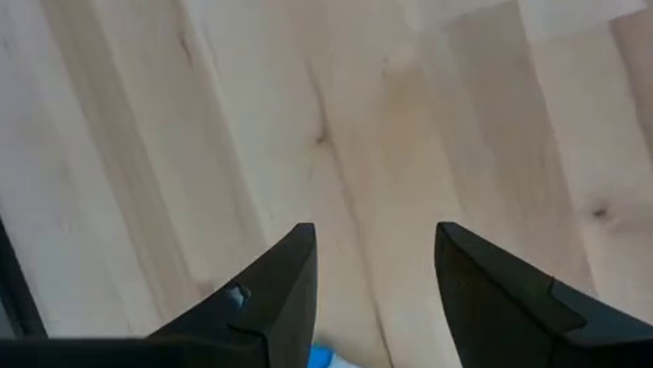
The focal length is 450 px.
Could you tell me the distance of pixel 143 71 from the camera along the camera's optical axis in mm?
214

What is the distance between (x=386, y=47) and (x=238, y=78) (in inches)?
2.66

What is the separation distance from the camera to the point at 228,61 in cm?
20.4

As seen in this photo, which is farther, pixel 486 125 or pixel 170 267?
pixel 170 267

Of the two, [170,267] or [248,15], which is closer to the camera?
[248,15]

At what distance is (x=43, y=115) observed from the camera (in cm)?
23.1

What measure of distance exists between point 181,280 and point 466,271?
178 mm

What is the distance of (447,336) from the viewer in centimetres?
20.5

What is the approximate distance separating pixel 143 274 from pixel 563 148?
207mm

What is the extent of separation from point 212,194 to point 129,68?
0.071m

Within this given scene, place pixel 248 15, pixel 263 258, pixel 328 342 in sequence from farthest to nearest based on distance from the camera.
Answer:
pixel 328 342 > pixel 248 15 > pixel 263 258

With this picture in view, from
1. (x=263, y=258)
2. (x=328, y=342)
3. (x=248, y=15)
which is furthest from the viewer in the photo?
(x=328, y=342)

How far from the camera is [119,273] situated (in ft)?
0.782

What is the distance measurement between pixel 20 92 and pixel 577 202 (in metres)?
0.268

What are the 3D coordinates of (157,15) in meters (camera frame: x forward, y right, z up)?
(0.207, -0.078, 0.077)

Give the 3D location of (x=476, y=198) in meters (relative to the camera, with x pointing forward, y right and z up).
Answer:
(0.190, 0.064, -0.006)

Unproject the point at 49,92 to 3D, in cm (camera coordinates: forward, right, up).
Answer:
(22.7, -13.8, 4.6)

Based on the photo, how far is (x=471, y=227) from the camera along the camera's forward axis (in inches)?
7.59

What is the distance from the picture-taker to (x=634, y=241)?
17.8cm

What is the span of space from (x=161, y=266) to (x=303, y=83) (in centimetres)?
11.8

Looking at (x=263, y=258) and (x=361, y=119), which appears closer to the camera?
(x=263, y=258)

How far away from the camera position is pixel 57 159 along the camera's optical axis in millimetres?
234

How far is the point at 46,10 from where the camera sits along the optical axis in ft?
0.721
